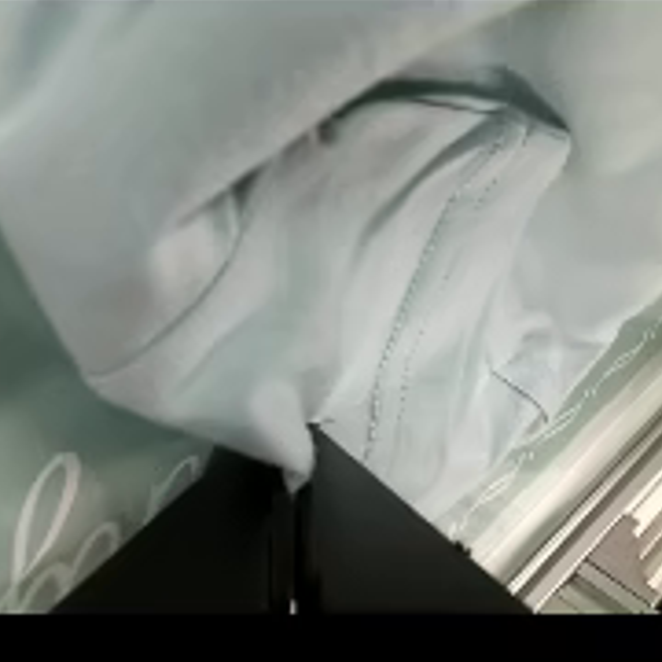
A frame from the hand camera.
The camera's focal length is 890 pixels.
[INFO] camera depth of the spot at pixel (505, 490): 279 mm.
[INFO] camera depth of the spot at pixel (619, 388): 306 mm.
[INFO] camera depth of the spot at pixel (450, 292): 169 mm.
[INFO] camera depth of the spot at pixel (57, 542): 143 mm.
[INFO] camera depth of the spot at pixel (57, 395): 128 mm.
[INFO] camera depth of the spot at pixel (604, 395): 298 mm.
